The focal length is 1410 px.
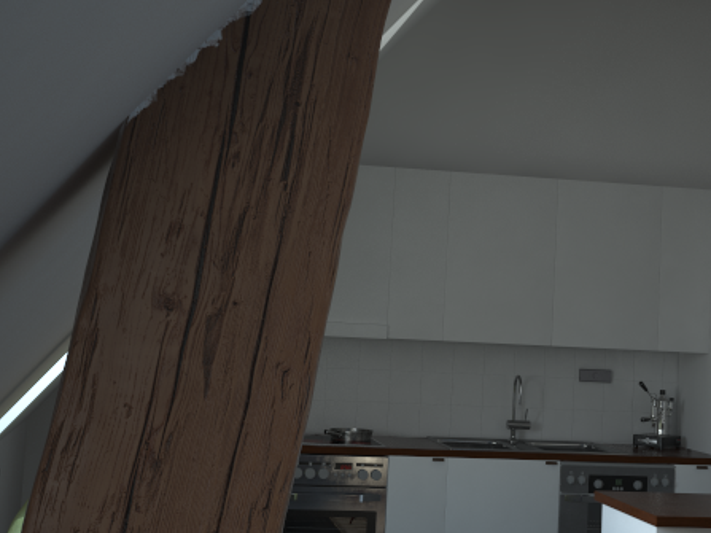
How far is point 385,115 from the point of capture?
798 cm

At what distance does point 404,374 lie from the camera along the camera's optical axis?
794cm

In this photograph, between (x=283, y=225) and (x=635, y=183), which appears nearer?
(x=283, y=225)

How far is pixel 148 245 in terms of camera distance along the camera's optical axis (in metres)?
0.87

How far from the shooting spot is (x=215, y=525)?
0.87 metres

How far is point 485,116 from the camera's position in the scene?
8053mm

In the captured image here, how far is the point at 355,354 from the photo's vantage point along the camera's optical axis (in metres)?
7.91

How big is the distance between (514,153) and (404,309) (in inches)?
48.8

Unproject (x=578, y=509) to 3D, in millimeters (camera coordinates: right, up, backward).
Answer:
(1143, -1243, -7280)

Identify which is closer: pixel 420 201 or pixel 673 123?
pixel 420 201

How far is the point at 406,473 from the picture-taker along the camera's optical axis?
7.17 meters

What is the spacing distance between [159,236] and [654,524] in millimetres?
4328

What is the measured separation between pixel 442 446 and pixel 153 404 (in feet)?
21.7

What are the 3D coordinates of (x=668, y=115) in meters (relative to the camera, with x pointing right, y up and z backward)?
(1.85, 0.89, -8.21)

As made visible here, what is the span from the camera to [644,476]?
733 cm

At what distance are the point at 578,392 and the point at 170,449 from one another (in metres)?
7.36

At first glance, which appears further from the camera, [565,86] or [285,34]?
[565,86]

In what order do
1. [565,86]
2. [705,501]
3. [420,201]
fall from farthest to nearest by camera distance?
1. [565,86]
2. [420,201]
3. [705,501]

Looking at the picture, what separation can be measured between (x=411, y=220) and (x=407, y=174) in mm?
247

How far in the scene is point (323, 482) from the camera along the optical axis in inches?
280

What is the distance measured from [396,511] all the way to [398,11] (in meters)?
4.15

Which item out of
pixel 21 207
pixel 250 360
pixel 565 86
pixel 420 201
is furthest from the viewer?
pixel 565 86

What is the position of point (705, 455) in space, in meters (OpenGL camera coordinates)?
(1.87, -1.01, -7.52)
